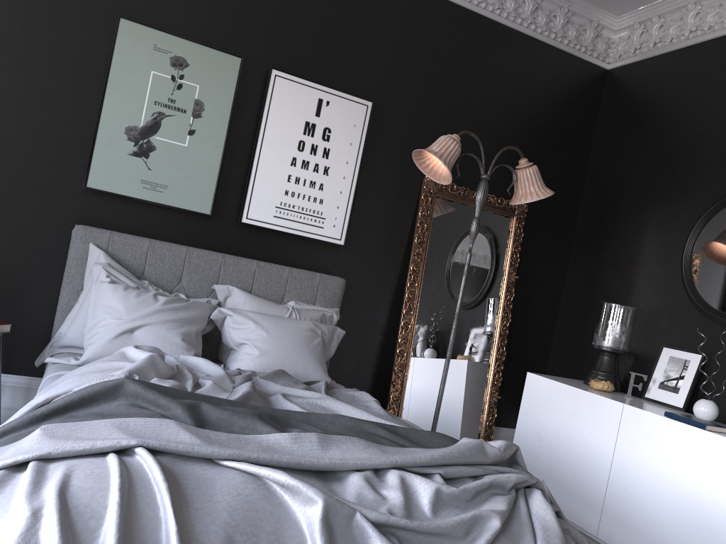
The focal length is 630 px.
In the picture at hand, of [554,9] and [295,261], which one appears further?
[554,9]

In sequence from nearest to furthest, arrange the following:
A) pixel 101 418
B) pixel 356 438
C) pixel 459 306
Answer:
pixel 101 418
pixel 356 438
pixel 459 306

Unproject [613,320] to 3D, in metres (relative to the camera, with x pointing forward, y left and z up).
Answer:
(4.54, -1.81, -0.26)

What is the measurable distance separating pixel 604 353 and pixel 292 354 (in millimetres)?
2370

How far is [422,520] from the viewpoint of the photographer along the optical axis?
1959 mm

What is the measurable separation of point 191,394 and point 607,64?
4730mm

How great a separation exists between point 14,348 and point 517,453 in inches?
118

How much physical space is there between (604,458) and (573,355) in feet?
4.58

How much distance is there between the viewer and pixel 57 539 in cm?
145

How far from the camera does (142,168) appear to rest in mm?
3947

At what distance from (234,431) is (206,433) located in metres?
0.12

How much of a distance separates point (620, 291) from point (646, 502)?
1.80 m

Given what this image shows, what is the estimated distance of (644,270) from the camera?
471 centimetres

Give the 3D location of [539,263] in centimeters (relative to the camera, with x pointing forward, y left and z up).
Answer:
(533, -150, 18)

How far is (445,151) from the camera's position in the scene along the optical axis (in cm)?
400

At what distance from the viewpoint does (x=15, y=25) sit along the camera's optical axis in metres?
3.65

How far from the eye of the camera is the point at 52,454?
5.69ft

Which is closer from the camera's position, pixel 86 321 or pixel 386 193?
pixel 86 321

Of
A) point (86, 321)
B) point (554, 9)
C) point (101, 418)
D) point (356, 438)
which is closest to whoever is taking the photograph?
point (101, 418)

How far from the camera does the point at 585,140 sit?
541 cm

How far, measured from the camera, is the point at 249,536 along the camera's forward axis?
1677 millimetres

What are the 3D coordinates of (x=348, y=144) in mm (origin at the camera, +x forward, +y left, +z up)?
(4487, 104, 998)

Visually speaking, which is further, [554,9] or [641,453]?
[554,9]
